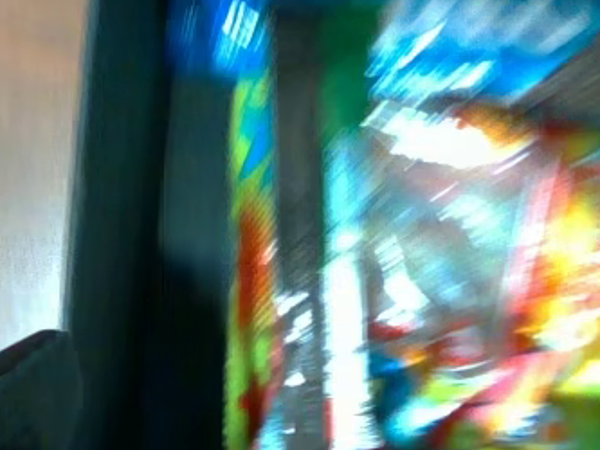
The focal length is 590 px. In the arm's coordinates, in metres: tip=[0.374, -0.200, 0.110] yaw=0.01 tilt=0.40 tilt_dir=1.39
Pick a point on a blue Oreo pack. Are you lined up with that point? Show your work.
Blue Oreo pack: at (566, 40)
Where the gripper would land: (316, 258)
Gap right in the picture ≈ 0.072 m
Gap up in the picture ≈ 0.064 m
Picture right, in the arm's axes = (cos(yaw), sin(yaw)) = (cos(0.01), sin(0.01)) = (1.000, 0.010)
Picture up, in the arm's axes = (-sin(yaw), cos(yaw)) = (-0.010, 1.000)
Move = gap right × picture right + gap up × picture up = 0.072 × (1.000, 0.010) + 0.064 × (-0.010, 1.000) = (0.071, 0.065) m
Target = tip + move = (0.374, -0.200) + (0.071, 0.065) = (0.445, -0.135) m
Length of the move = √(0.071² + 0.065²) = 0.096 m
Lined up (within 0.02 m)? 0.096 ≥ 0.02, so no
